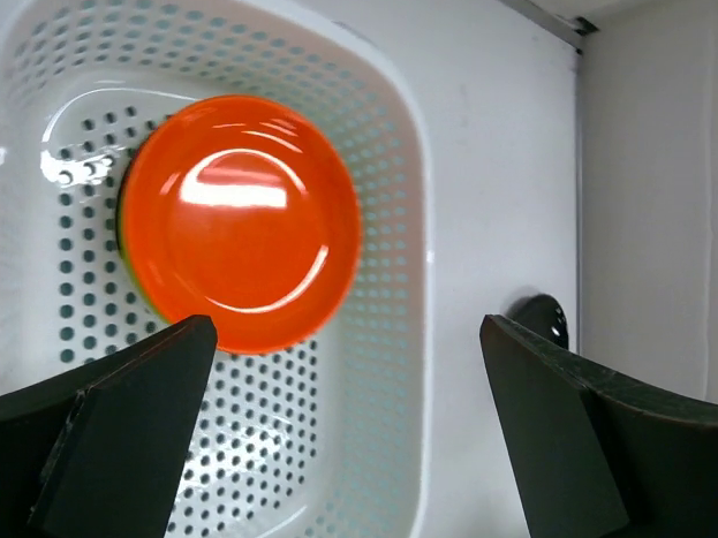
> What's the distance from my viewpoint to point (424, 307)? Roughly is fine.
Looks like 32 cm.
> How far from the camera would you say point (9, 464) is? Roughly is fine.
Roughly 7 cm from the viewpoint.
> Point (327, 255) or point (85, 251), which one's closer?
Point (85, 251).
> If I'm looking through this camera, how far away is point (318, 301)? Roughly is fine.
30 cm or so.
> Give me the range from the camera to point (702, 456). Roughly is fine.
Looks like 5 cm.
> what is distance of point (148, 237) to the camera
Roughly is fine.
24 cm.
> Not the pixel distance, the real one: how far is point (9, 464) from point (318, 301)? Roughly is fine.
24 cm
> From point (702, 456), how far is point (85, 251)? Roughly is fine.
Around 27 cm, point to point.
